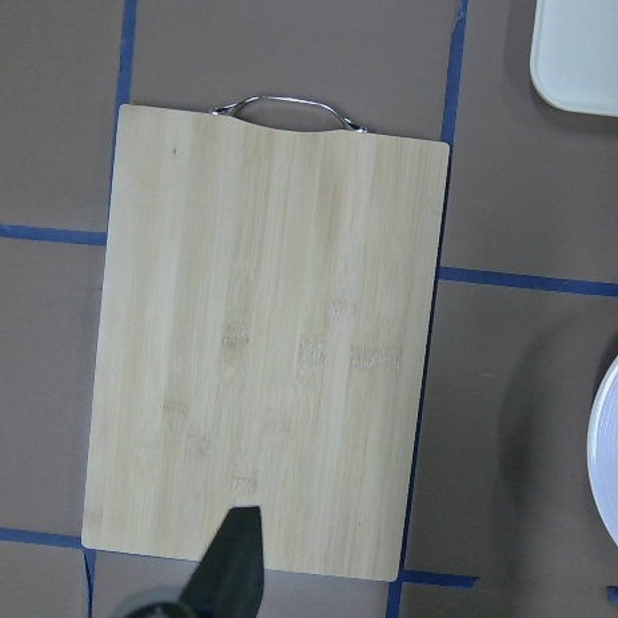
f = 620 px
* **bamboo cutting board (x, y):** (267, 339)
